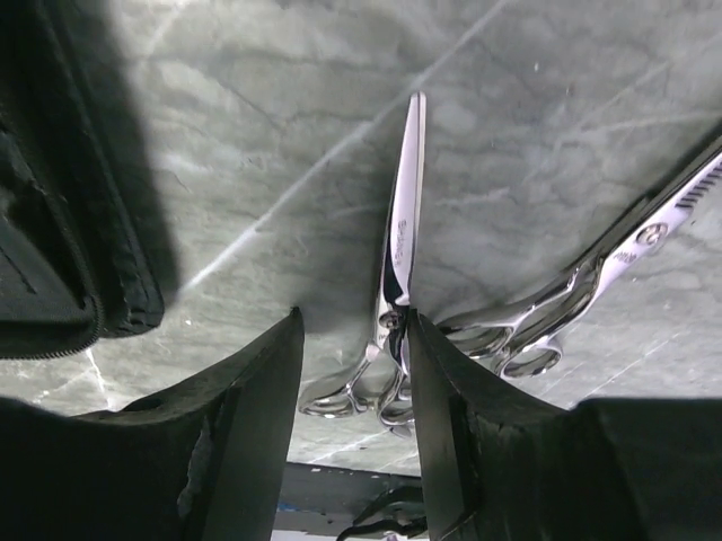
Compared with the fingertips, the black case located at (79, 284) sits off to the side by 2.8 in to the left.
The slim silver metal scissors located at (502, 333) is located 2.0 in from the end effector's fingertips.
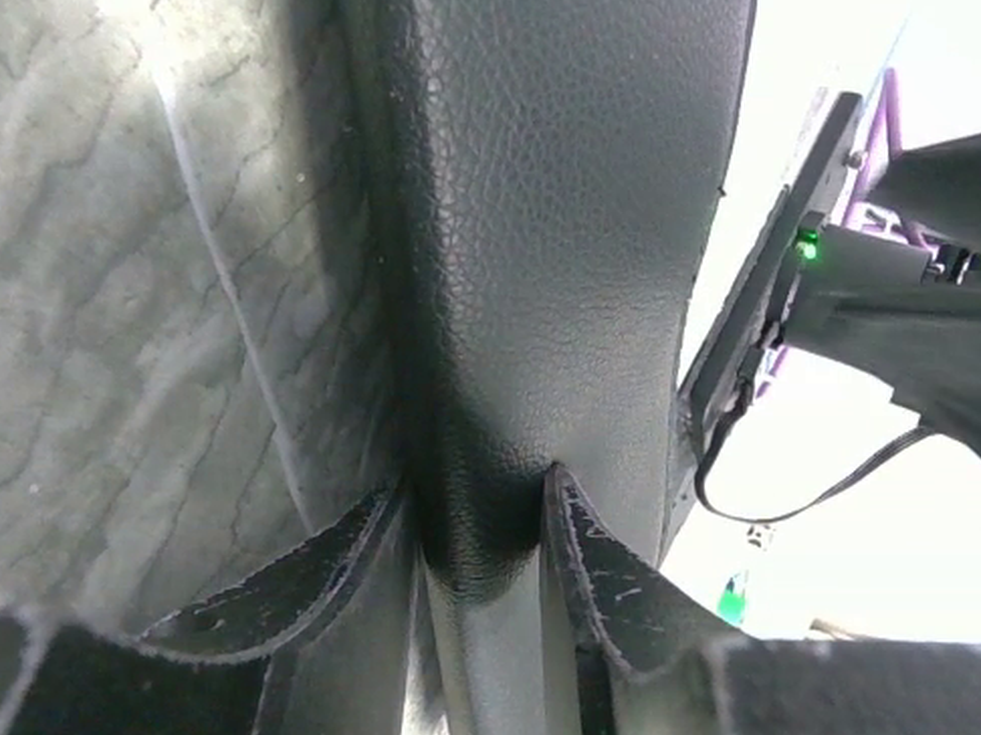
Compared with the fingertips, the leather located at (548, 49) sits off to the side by 0.4 in to the right.
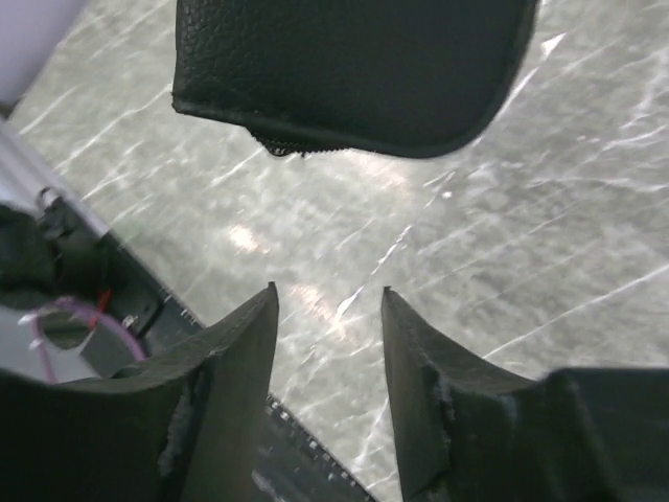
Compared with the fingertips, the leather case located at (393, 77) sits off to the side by 0.7 in to the right.
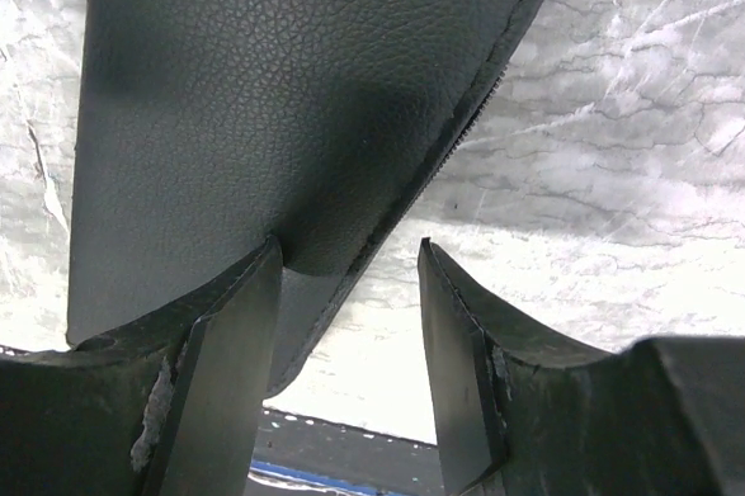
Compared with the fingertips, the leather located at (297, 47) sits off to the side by 0.4 in to the left.
